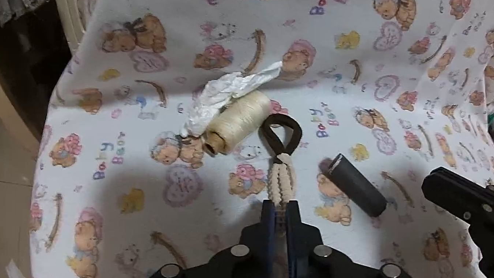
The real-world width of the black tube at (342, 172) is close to 0.7 inches.
